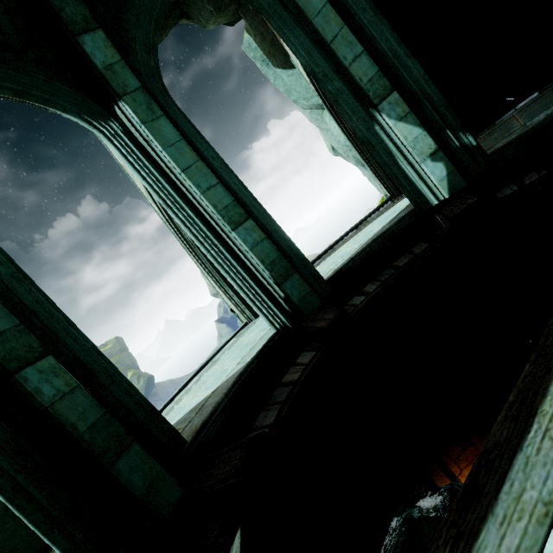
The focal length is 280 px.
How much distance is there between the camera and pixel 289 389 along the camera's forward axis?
13.8 feet

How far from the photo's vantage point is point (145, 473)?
271cm

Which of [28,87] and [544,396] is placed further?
[28,87]

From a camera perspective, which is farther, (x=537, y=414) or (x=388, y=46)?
(x=388, y=46)

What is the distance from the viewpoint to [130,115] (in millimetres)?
4324

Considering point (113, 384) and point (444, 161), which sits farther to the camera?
point (444, 161)

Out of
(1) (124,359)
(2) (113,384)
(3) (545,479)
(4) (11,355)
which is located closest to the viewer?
(3) (545,479)

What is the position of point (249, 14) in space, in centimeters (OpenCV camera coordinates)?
(-71, -685, 722)

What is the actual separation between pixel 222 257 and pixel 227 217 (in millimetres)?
723

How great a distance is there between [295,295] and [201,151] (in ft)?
9.63

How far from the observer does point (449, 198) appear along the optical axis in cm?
495

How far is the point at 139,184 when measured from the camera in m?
7.01

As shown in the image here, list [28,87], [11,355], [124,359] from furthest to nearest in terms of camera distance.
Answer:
[124,359] → [28,87] → [11,355]

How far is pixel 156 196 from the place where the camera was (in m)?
4.72

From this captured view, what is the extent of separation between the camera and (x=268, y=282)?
15.6 ft

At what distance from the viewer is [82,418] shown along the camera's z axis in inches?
102

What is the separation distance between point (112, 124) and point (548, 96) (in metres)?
8.01

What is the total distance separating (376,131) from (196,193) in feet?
10.8

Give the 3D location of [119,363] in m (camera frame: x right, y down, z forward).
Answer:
(-36.34, 20.12, 64.06)

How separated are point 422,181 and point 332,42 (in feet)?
8.86

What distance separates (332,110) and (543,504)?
7851mm

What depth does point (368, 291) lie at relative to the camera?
5.18m

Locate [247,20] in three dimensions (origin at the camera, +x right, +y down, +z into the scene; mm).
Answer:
(-771, -6826, 7367)
